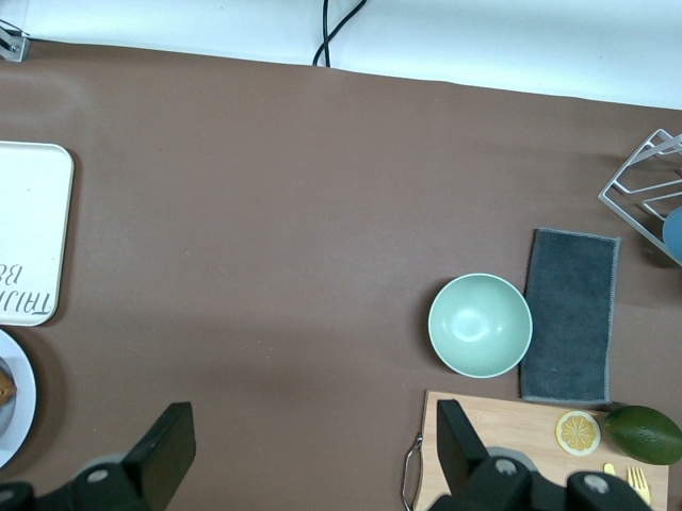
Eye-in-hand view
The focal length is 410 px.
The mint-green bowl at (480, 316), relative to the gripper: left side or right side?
Right.
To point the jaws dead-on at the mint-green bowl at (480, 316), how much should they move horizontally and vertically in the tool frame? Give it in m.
0.202 m to the right / 0.069 m down.
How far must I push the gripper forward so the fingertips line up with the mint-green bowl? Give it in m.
0.395 m.
